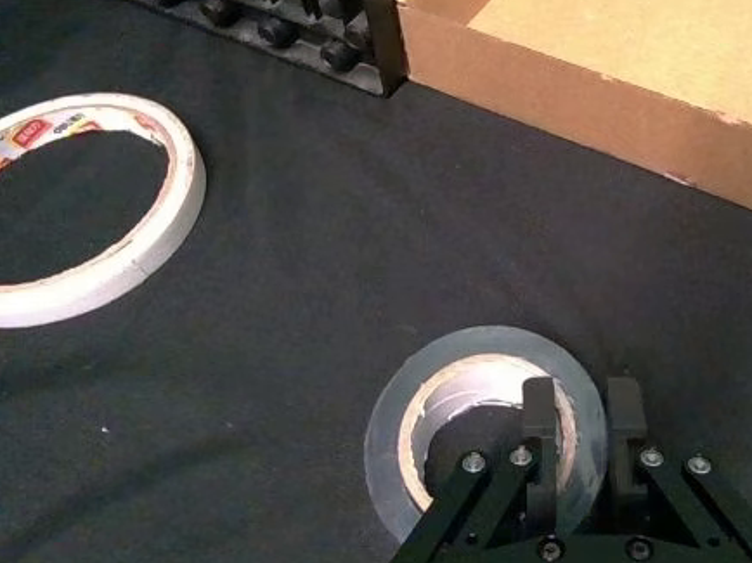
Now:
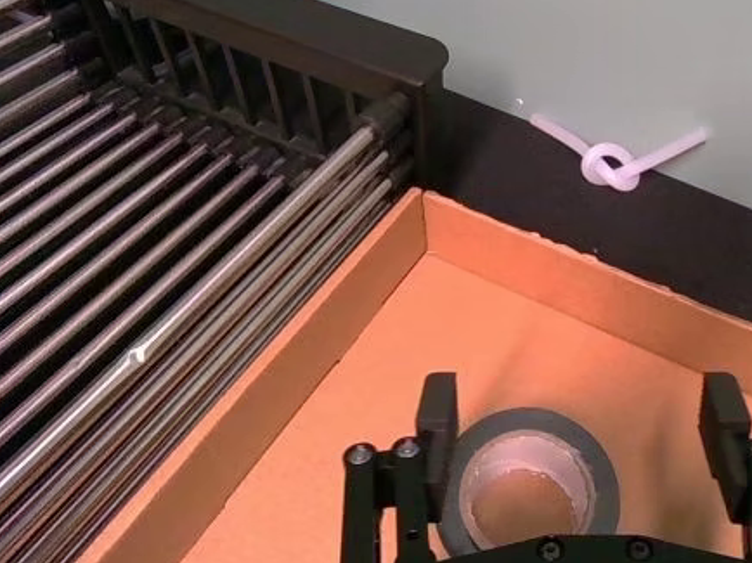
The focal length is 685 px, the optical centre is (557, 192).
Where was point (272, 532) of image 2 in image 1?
[535, 5]
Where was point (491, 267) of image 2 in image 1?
out of view
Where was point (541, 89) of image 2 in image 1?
out of view
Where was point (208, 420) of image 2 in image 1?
out of view
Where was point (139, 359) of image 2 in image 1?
out of view
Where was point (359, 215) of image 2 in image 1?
out of view
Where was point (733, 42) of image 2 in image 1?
out of view
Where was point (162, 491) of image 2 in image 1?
out of view
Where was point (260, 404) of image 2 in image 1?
out of view
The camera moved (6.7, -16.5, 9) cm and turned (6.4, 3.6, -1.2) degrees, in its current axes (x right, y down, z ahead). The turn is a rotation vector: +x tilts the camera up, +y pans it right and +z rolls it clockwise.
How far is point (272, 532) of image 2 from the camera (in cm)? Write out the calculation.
Same point in image 1: (535, 5)
Lens distortion: small
Corrected for the turn = (535, 5) rotated by (-6.4, -3.6, 1.2) degrees = (496, 84)
Shift in y = 84 - 532 = -448 px
Pixels from centre = 84 - 192 = -108 px
Depth = (focal length · move down - pixels from centre · move ahead) / shift = (685 · (-16.5) - (-108) · 9) / (-448) = (-11302.5 - (-972)) / (-448) = -10330.5 / (-448) = 23.1 cm
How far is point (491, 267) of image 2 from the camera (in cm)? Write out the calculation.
Same point in image 1: out of view, so can't triangulate
Estimated depth ≈ 30.2 cm
